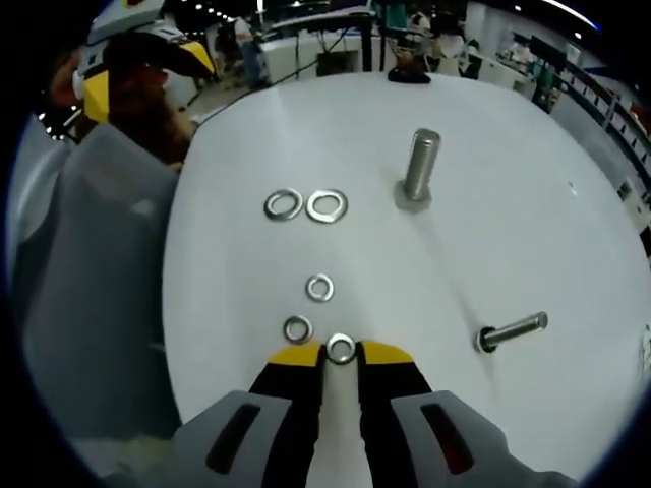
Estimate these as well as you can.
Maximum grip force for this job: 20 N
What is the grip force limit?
20 N
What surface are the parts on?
a white tabletop
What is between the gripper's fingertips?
a small metal ring
How far is the large upright bolt seen at <417, 168> away from point <165, 173>? Reply in plain English.
The distance of the large upright bolt seen at <417, 168> from point <165, 173> is about 0.315 m.
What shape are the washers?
They are round rings with a hole in the middle.
